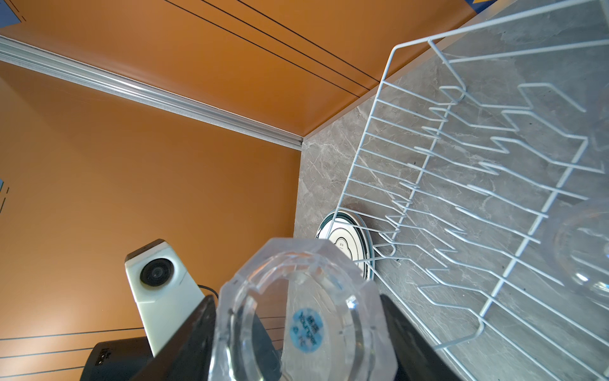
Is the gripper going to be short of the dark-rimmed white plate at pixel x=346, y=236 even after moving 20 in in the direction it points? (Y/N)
N
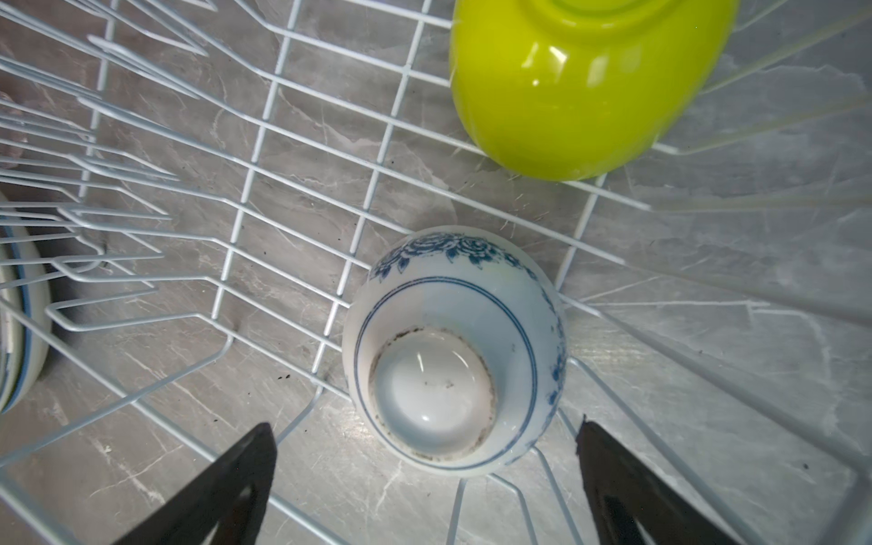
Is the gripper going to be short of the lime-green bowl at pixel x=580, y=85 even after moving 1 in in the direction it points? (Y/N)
Y
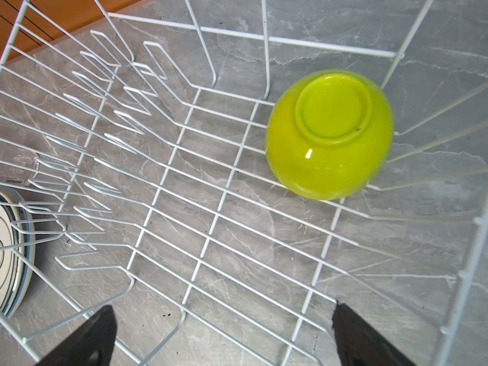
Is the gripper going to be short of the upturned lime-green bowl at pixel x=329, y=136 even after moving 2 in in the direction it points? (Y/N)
Y
